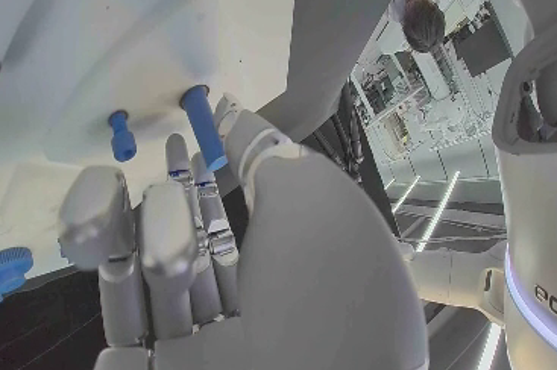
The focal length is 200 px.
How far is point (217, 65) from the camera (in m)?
0.122
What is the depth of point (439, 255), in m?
0.339
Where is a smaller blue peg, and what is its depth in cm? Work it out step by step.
Position in the image: (122, 134)
Edges: (116, 111), (127, 161)
Size in the image = √((127 - 116)² + (161 - 111)²) = 51 px
Physical size ≈ 2.4 cm
Distance = focal length × physical size / size in the image = 200 × 2.4 / 51 = 9.4 cm
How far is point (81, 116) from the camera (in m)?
0.078
